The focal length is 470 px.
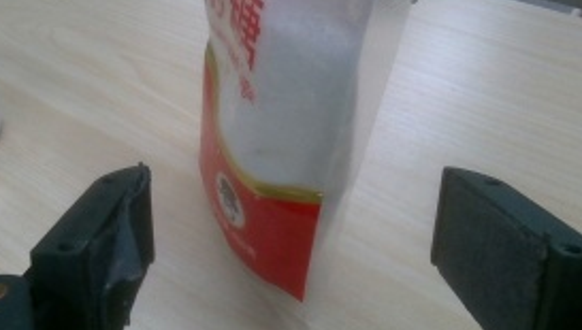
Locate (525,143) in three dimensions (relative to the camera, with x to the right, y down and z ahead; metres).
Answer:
(0.137, -0.013, 0.284)

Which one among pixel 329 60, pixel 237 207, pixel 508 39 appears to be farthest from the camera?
pixel 508 39

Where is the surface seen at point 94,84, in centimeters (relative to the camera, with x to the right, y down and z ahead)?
(-12.4, -5.1, 28.3)

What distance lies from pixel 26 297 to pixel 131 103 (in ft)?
0.739

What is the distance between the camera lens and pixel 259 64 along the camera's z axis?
0.406 ft

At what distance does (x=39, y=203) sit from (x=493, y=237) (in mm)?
194

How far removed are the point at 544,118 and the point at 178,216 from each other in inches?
9.45

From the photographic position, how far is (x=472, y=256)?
0.090 m

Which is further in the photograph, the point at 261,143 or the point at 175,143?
the point at 175,143

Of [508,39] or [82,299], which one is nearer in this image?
[82,299]

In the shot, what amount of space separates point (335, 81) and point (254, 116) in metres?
0.029

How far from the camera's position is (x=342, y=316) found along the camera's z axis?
18.1 centimetres

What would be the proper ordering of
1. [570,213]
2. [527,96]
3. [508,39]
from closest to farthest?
[570,213] → [527,96] → [508,39]

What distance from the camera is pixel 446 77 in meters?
0.333

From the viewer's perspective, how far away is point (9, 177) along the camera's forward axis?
8.44 inches

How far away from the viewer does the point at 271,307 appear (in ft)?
0.591

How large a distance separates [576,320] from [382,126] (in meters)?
0.213

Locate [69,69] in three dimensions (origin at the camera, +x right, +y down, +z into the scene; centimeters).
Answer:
(-14.6, -6.3, 29.2)

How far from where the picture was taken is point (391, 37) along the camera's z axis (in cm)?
10.7

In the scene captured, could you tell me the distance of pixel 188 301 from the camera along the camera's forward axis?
17.7 cm

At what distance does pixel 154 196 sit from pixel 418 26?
0.904ft

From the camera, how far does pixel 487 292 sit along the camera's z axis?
0.280 feet
